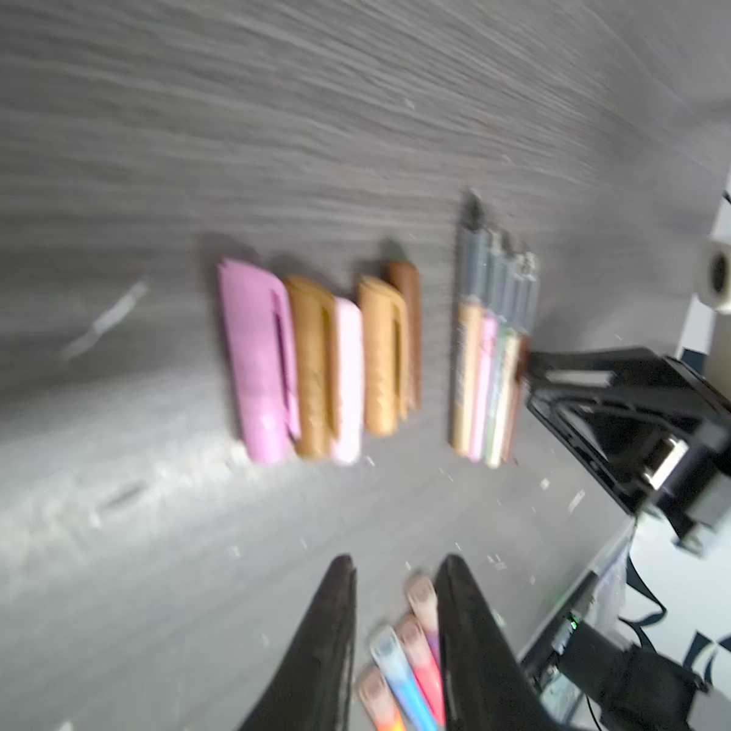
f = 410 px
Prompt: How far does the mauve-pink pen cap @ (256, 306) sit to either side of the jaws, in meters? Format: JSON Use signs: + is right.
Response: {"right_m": -0.037}

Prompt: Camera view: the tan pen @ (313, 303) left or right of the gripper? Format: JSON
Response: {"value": "left"}

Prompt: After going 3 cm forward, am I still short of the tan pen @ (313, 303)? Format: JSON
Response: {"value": true}

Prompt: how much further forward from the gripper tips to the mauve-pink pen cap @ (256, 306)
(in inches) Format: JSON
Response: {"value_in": 1.7}

